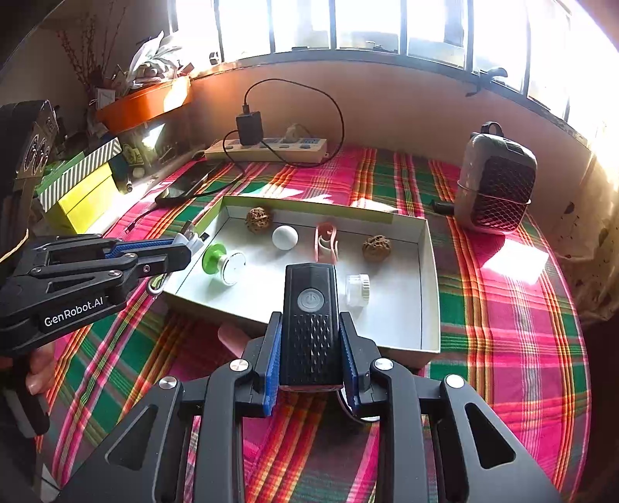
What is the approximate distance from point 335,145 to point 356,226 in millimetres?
303

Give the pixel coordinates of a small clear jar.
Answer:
[357,290]

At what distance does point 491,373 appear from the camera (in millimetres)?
143

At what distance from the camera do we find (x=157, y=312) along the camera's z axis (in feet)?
0.672

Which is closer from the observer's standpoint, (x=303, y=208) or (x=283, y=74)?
(x=303, y=208)

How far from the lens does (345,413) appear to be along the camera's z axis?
0.467ft

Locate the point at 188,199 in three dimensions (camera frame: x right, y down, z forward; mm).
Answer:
(-194, -98, 343)

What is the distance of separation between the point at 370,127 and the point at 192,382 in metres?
0.522

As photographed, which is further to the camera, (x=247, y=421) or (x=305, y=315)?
(x=247, y=421)

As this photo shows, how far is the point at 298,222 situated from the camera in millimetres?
276

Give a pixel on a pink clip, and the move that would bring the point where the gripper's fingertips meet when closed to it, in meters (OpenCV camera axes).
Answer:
(326, 241), offset (0.018, -0.055, 0.112)

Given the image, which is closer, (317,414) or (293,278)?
(293,278)

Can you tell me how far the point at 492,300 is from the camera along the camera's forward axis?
194mm

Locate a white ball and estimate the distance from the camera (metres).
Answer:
[285, 237], 0.241 metres

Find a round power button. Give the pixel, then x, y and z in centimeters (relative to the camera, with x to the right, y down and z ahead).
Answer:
(310, 309), at (0.1, 2.4, 11.1)

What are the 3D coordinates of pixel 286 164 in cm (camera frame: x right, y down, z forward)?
(-3.8, -17.3, 41.1)

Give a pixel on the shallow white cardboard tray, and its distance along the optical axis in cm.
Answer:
[430, 279], 18.9 cm

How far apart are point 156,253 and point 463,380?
172 mm

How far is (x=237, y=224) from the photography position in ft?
0.947

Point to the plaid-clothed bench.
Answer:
(522,348)

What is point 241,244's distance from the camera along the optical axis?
262mm

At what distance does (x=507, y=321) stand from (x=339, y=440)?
20.0 cm

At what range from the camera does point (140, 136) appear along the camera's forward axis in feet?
1.310
